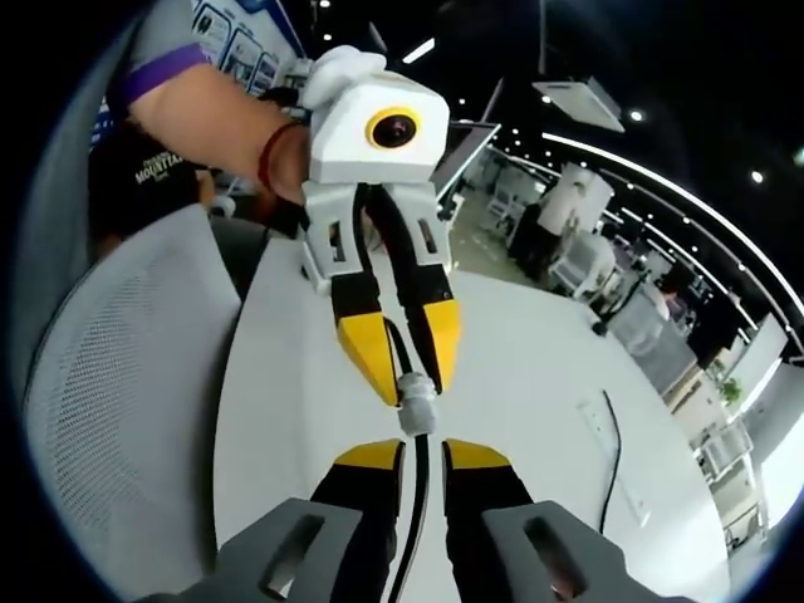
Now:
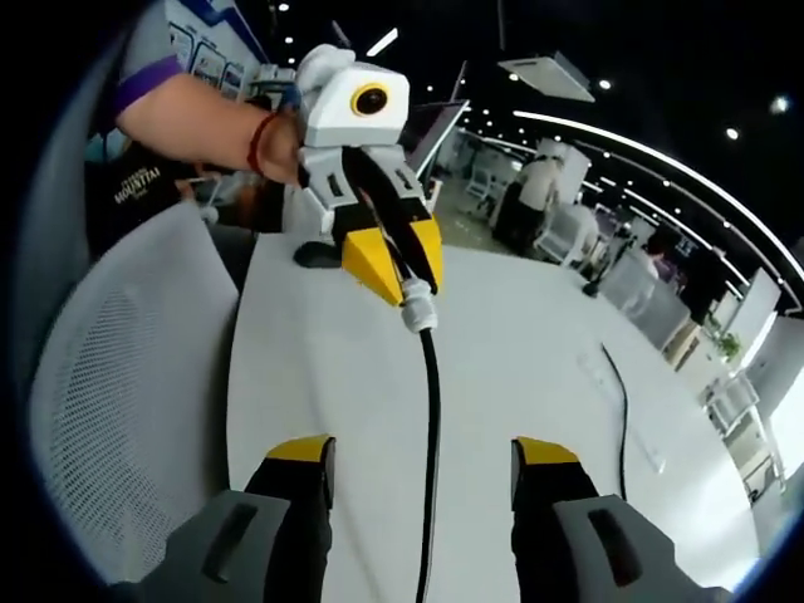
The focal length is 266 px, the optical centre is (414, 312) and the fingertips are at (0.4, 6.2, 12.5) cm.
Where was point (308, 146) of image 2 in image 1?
[313, 180]
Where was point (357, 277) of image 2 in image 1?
[351, 359]
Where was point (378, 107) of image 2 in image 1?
[403, 140]
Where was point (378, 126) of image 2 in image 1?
[403, 162]
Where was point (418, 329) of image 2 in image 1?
[414, 435]
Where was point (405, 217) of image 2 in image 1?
[420, 295]
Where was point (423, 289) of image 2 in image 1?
[425, 389]
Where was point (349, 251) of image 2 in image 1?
[343, 337]
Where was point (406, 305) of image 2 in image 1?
[403, 406]
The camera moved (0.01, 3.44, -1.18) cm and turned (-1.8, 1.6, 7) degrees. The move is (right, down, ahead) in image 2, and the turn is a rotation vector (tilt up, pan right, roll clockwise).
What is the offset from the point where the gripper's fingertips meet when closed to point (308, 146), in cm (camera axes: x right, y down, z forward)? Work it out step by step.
In image 1: (313, 180)
Lens distortion: too large to triangulate
Depth ≈ 15.3 cm
Right of the camera ≈ -7.6 cm
Down from the camera ≈ -12.0 cm
From the fingertips = (right, down, depth) - fingertips = (-7.6, -12.0, 15.3) - (0.4, 6.2, 12.5) = (-8.0, -18.2, 2.8) cm
Would the fingertips close on that exact spot? no
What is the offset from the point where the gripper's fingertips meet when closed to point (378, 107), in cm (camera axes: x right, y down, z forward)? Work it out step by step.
In image 1: (403, 140)
Lens distortion: too large to triangulate
Depth ≈ 14.5 cm
Right of the camera ≈ -2.5 cm
Down from the camera ≈ -14.5 cm
From the fingertips = (right, down, depth) - fingertips = (-2.5, -14.5, 14.5) - (0.4, 6.2, 12.5) = (-2.9, -20.7, 2.0) cm
Would the fingertips close on that exact spot? no
